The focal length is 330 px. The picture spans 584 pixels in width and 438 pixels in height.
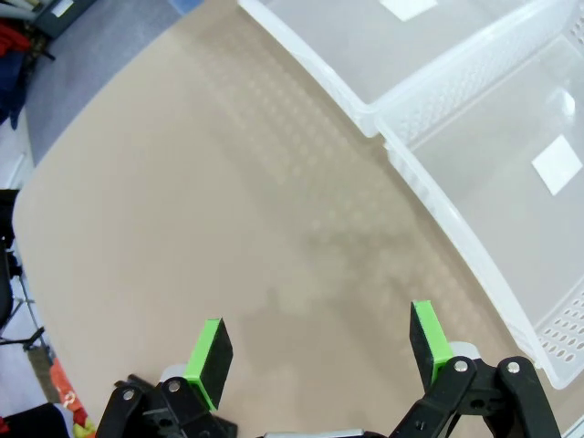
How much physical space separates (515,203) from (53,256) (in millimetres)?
486

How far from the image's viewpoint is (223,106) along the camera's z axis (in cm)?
29.5

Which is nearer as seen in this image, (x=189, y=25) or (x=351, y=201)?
(x=351, y=201)

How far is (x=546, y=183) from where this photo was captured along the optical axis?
22.3 cm

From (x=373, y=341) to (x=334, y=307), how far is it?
4.2 cm

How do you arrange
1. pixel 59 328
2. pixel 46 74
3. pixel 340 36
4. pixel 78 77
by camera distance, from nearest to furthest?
pixel 340 36 < pixel 59 328 < pixel 78 77 < pixel 46 74

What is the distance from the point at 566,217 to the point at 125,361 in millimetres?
438

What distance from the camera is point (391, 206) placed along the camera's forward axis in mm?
253

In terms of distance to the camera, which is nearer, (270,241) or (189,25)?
(270,241)

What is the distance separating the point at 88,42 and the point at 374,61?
88.54 inches

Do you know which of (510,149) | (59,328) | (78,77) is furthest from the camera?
(78,77)

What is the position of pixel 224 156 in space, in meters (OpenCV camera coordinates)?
(-0.061, -0.061, 0.288)

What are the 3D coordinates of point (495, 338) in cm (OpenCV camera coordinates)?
(16.4, 9.1, 22.2)

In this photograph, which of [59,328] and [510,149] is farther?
[59,328]

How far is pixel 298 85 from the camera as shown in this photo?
0.921 ft

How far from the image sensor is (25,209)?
0.352 metres

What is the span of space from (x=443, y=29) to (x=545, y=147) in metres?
0.146

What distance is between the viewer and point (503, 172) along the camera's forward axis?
23.4 centimetres

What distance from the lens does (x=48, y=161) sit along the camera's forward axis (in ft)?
1.140

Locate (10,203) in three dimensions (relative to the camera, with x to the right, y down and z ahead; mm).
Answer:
(-1421, -111, 1231)

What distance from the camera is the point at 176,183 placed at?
296 millimetres

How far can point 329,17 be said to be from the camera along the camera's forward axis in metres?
0.282

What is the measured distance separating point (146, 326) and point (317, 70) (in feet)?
0.883
